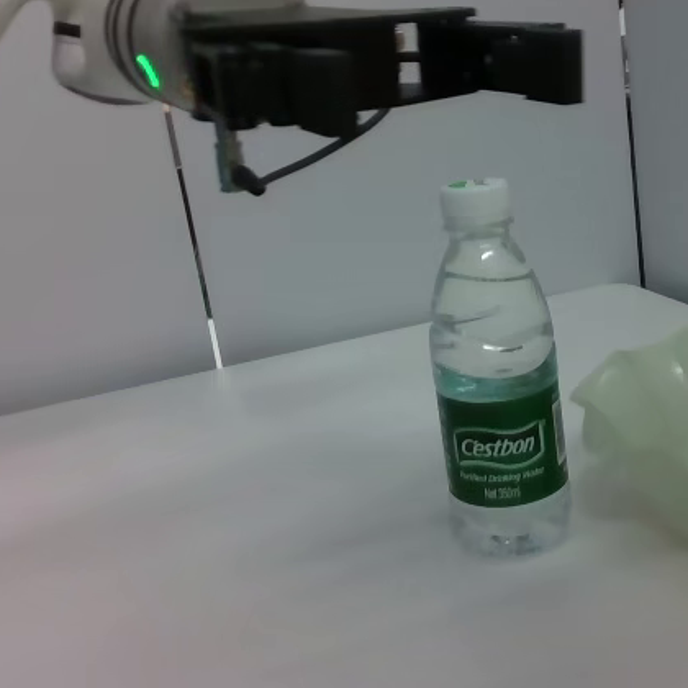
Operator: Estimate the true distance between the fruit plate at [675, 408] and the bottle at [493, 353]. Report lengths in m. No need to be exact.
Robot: About 0.16 meters
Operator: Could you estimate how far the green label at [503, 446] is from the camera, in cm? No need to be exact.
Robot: About 46 centimeters
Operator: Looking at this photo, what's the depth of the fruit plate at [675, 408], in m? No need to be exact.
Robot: About 0.56 meters
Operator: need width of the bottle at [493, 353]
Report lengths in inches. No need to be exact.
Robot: About 2 inches
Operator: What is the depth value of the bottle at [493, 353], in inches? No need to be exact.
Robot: About 18 inches
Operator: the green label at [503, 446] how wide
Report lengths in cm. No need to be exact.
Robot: About 6 centimeters
